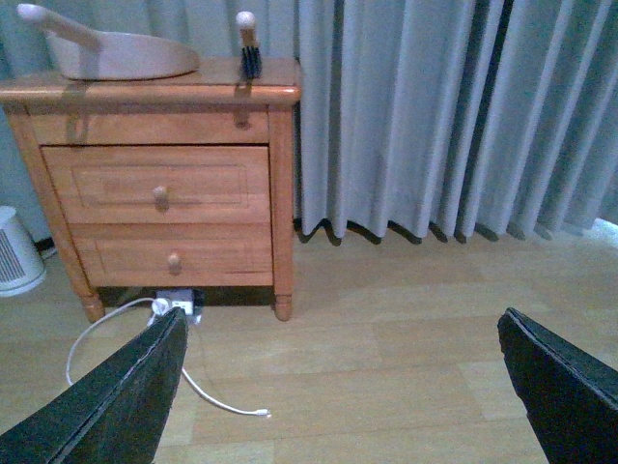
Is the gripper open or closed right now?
The gripper is open, with its two dark fingers spread wide apart.
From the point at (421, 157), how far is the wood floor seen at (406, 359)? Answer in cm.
approx. 51.1 cm
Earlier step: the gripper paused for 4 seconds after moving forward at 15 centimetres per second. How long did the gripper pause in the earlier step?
It paused for 4 seconds.
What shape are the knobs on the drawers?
The drawer knobs are round.
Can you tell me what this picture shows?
A wooden dresser with a few items on top stands beside a long grey-blue curtain, with a white cable lying on the light wood floor and two dark gripper fingers in the foreground.
